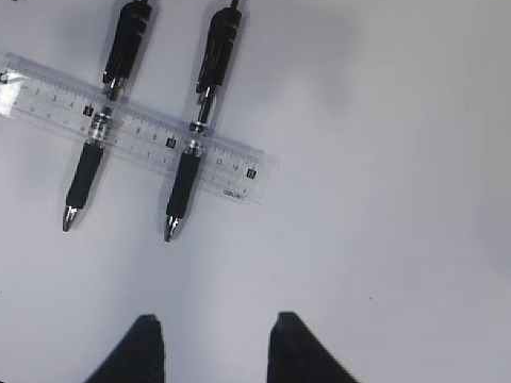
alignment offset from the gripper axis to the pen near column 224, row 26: 1.1 centimeters right / 5.0 centimeters up.
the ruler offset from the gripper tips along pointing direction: 21.1 centimeters.
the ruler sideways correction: 10.3 centimeters left.
